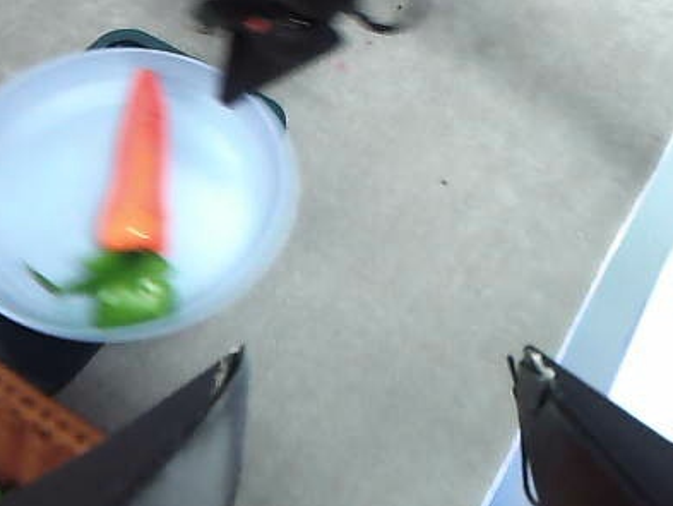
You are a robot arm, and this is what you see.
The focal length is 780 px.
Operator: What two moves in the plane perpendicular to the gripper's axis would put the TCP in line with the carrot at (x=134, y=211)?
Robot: left 15.9 centimeters, down 9.8 centimeters
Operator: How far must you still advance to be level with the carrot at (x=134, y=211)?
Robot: 34.9 centimeters
